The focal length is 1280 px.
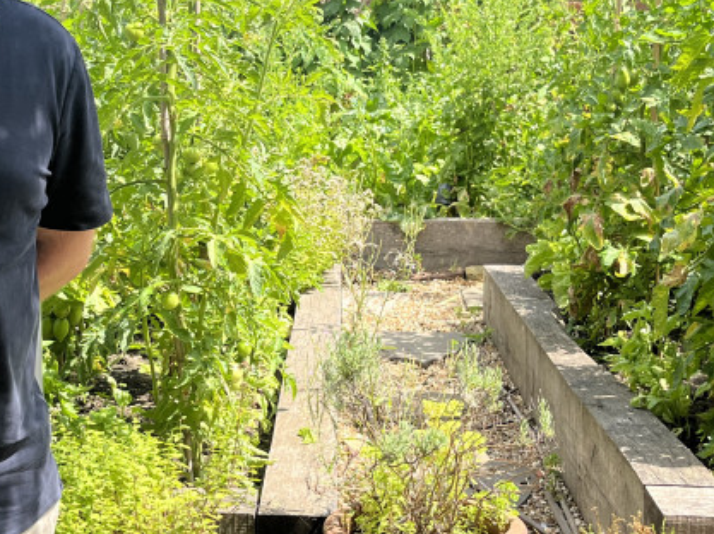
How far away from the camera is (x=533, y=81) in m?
7.98

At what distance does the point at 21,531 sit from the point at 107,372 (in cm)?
201

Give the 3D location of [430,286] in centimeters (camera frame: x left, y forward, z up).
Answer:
(-42, 756, -11)

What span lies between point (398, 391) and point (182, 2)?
1.85m

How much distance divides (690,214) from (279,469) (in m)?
1.52

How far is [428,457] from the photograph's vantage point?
2.85 m

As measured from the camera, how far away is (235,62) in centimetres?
372

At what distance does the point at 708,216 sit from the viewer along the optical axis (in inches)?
151

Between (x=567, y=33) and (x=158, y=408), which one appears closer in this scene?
(x=158, y=408)

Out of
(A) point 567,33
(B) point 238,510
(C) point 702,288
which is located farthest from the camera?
(A) point 567,33

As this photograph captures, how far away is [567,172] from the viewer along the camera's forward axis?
567cm

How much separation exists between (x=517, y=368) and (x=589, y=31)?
4.73 ft

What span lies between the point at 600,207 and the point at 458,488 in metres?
2.32

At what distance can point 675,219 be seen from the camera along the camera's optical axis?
3.95 meters

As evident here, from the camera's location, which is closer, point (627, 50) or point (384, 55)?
point (627, 50)

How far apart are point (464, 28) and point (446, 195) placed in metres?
1.14

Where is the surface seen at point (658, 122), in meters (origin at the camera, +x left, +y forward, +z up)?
(-1.10, 4.84, 0.54)

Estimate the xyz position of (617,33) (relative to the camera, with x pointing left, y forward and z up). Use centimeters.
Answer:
(-101, 511, 92)

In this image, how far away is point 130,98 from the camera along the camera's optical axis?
9.93 ft

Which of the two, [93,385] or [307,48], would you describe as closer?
[93,385]

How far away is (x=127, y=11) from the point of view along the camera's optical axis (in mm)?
3233

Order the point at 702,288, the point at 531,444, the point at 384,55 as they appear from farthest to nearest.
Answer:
1. the point at 384,55
2. the point at 531,444
3. the point at 702,288

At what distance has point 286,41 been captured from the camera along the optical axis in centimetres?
414
